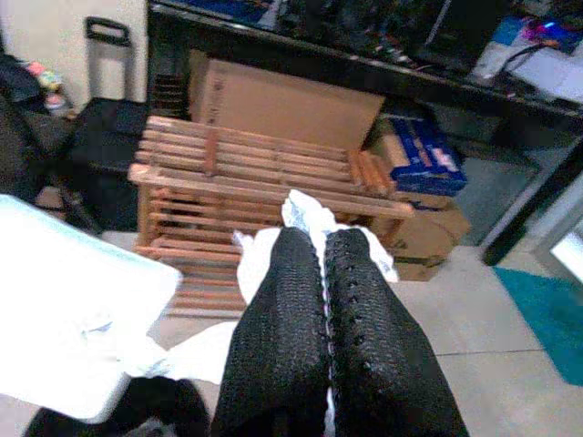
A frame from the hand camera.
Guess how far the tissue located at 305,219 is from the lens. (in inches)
4.2 in
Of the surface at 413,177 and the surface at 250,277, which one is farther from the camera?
the surface at 413,177
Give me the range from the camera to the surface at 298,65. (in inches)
34.3 in
